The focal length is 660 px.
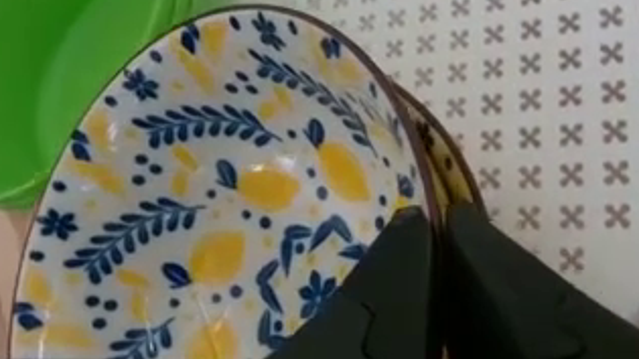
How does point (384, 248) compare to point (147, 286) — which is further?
point (147, 286)

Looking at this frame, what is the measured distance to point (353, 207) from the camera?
0.486ft

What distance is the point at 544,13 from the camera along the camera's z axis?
0.608 ft

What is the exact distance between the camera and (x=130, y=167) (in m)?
0.166

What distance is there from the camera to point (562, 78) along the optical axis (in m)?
0.178

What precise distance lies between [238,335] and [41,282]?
0.049 meters

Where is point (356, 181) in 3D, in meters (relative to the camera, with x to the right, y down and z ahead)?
(0.008, 0.000, 0.147)

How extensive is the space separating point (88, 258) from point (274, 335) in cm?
5.0

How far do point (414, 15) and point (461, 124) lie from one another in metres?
0.043

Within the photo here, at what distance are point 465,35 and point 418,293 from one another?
0.462ft

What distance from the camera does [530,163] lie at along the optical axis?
0.581ft

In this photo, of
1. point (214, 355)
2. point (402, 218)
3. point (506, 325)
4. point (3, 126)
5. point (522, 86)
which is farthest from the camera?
point (3, 126)

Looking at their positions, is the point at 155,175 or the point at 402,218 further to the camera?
the point at 155,175

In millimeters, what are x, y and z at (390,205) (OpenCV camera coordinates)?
(15, 5, 141)

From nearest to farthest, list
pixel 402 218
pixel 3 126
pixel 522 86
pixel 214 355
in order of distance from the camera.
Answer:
pixel 402 218 → pixel 214 355 → pixel 522 86 → pixel 3 126

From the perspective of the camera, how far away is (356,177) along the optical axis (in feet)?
0.483

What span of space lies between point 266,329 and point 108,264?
4.3 cm

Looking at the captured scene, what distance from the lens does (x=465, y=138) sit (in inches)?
7.48

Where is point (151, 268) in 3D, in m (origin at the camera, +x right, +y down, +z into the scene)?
(-0.040, 0.021, 0.165)

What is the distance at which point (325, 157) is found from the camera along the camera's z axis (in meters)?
0.152

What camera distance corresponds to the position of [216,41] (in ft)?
0.484

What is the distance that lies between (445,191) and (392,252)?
0.035 metres

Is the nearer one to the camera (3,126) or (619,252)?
(619,252)
